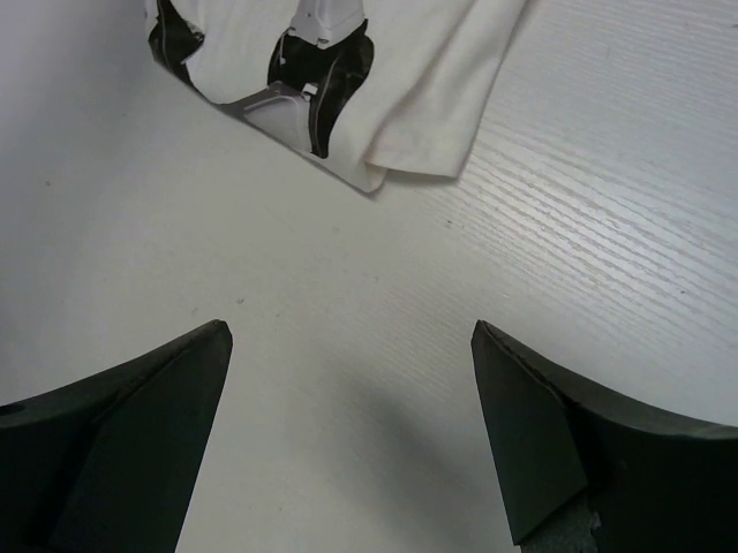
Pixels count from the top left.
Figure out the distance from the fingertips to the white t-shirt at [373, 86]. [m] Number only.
0.155
